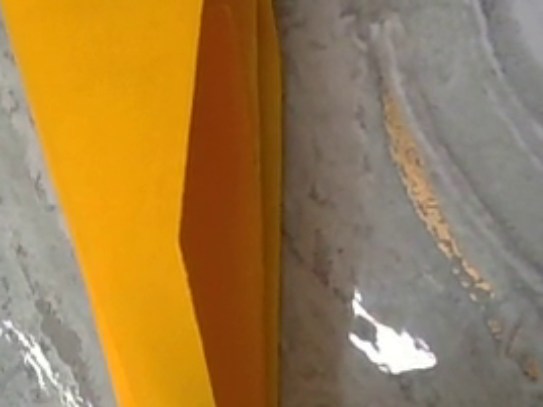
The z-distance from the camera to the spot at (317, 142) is 3 inches.
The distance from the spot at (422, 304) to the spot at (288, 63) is 1 inch.
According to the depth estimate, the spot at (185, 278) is 3 inches from the camera.
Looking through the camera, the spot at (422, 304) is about 3 inches away.
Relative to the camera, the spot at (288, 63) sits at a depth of 3 inches.
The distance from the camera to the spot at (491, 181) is 3 inches.
